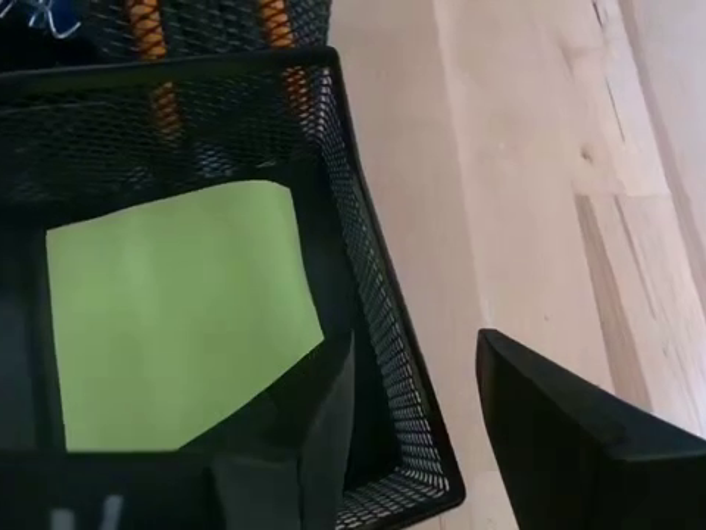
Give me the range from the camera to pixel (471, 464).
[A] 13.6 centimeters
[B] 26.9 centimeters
[A] 13.6 centimeters

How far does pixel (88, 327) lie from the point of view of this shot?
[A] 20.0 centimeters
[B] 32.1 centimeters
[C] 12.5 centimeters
[C] 12.5 centimeters

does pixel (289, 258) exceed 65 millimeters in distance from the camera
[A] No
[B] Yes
[B] Yes

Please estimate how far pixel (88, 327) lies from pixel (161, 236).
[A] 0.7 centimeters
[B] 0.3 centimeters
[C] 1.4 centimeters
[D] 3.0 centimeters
[D] 3.0 centimeters

